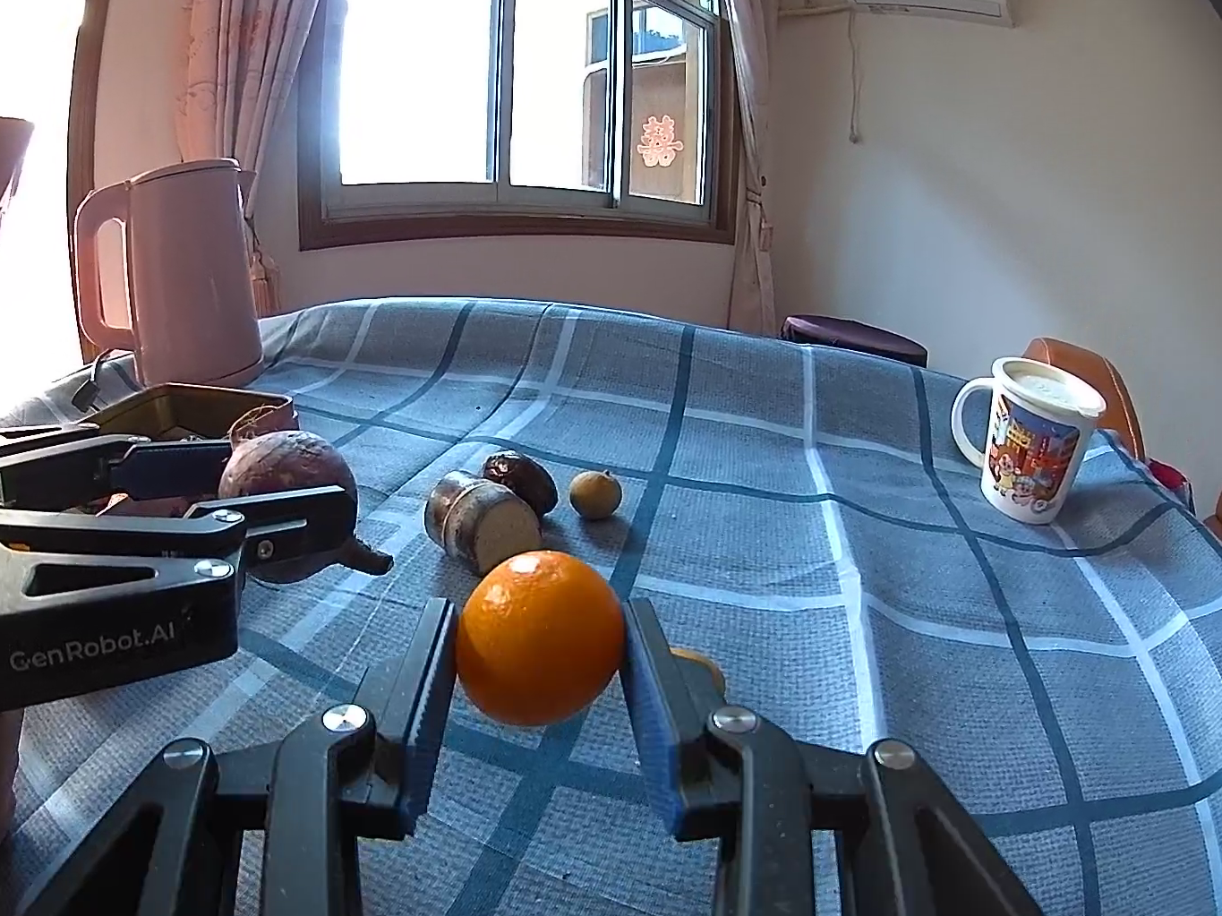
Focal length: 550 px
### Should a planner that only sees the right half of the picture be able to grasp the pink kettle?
no

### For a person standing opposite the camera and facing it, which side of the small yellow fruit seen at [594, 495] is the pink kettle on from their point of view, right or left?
right

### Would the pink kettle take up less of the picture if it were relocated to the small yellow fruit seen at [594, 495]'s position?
no

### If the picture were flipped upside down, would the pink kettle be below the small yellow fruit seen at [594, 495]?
yes

